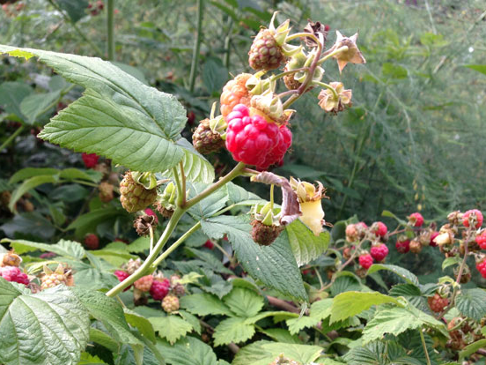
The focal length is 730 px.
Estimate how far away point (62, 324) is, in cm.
21.7
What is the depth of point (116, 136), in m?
0.220
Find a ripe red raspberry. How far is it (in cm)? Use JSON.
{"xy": [255, 138], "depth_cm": 21.5}
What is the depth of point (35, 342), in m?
0.212
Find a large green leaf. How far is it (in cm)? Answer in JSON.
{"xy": [105, 109], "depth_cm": 21.9}
